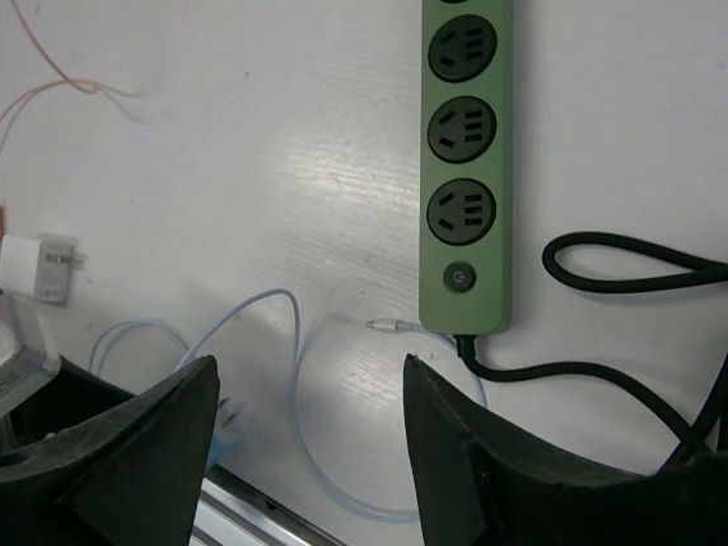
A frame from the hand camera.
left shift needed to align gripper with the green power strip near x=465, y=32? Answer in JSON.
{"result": false}
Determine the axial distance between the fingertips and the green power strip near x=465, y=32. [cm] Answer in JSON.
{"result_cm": 20.6}
